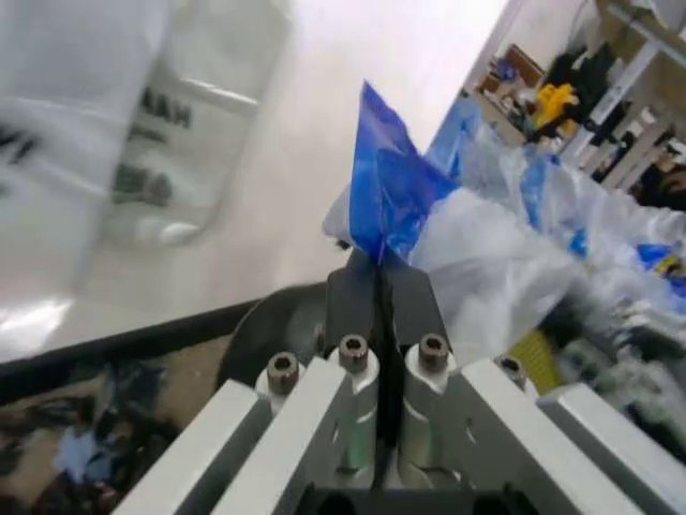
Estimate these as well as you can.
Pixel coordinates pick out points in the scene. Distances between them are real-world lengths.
1. Any idea how far the spot at pixel column 294, row 68 is from the spot at pixel column 74, row 356?
14.1 inches
2. how far away is the spot at pixel column 308, row 410 from the camera in this shot
2.7 inches
3. Say how far the spot at pixel column 268, row 26 is from the spot at pixel column 308, row 410.
11.5 inches
4. Q: distance between the spot at pixel column 297, row 155 and the spot at pixel column 41, row 129?
10.6 inches
5. Where along the depth axis is the spot at pixel column 75, row 442, counting from the camera?
15.2 inches
